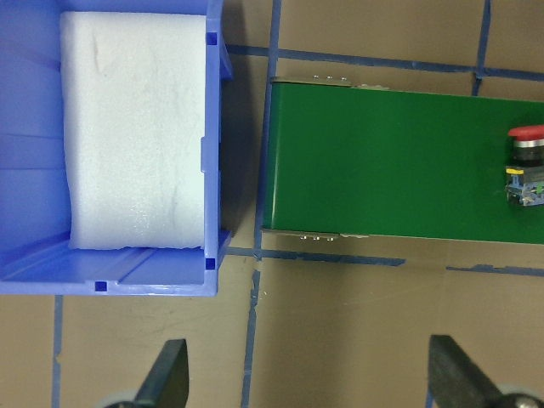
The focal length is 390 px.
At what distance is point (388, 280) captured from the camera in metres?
0.493

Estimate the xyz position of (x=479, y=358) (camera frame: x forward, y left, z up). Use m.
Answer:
(0.510, -0.267, -0.198)

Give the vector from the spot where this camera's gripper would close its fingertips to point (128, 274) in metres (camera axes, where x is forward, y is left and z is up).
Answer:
(0.209, 0.149, -0.007)

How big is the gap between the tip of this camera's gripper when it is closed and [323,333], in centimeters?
35.7

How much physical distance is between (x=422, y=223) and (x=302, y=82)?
191 millimetres

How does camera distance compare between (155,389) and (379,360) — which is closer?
(155,389)

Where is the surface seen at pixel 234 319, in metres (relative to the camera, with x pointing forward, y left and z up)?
(0.493, 0.050, -0.142)

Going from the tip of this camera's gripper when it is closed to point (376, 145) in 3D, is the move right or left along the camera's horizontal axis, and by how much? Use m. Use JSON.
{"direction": "right", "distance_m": 0.092}

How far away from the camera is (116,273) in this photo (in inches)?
14.34

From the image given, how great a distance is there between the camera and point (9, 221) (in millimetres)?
356

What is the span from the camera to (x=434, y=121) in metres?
0.402

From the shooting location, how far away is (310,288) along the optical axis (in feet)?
1.612

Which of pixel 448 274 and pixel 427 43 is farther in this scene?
pixel 448 274

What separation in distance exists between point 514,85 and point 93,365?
620 mm

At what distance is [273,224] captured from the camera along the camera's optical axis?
0.409 meters

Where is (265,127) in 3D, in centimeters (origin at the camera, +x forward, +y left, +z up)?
(46.8, 1.0, 9.2)

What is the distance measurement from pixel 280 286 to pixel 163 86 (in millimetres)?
270

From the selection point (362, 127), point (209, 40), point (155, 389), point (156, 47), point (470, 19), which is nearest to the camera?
point (155, 389)

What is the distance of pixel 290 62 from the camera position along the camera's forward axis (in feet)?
1.510

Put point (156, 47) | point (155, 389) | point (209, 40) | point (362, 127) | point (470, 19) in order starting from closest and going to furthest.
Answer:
point (155, 389) < point (209, 40) < point (362, 127) < point (156, 47) < point (470, 19)

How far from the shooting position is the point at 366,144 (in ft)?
1.320

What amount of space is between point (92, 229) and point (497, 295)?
50.0cm

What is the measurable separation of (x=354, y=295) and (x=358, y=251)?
2.23 inches

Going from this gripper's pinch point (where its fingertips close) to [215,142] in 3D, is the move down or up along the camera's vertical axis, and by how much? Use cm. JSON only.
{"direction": "up", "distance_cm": 11.1}

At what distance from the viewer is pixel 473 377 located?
0.374 feet

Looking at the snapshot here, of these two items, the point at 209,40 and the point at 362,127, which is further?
the point at 362,127

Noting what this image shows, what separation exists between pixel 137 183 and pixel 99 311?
0.174 meters
